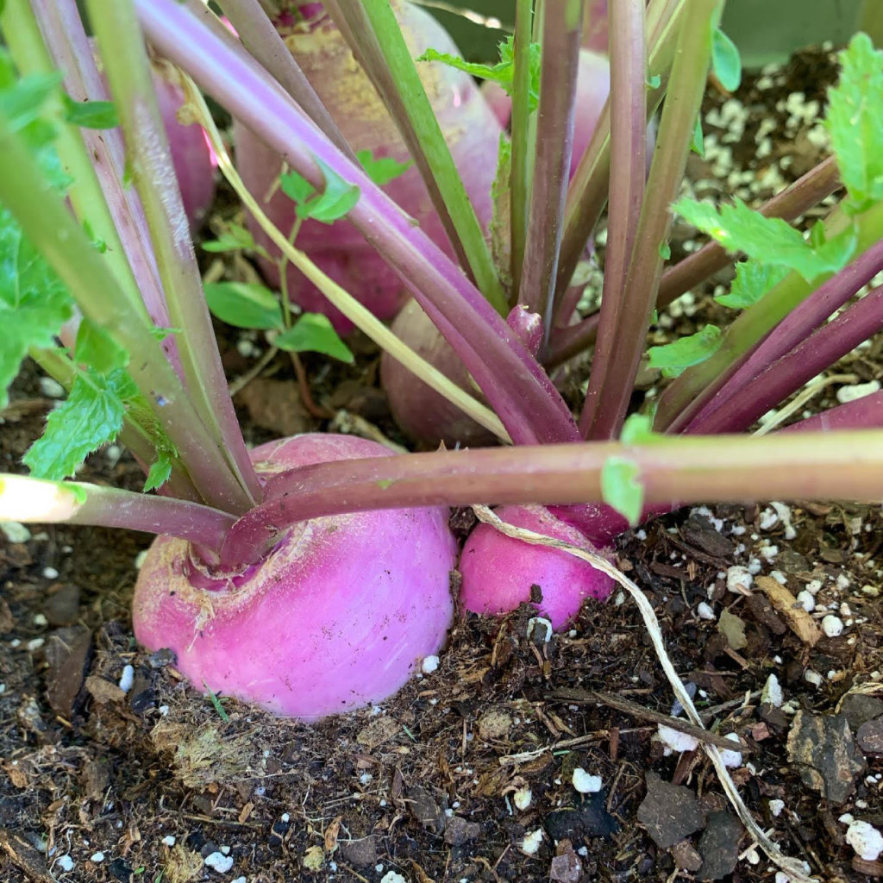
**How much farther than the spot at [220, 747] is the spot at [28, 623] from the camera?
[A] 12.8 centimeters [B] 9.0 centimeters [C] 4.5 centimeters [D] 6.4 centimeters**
C

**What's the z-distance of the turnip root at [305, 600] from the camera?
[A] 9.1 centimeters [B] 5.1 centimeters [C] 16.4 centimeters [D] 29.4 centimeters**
D

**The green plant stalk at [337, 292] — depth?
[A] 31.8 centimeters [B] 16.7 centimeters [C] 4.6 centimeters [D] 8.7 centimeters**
A

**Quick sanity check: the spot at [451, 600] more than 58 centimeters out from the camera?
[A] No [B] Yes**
A

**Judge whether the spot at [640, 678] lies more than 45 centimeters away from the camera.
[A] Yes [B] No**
B

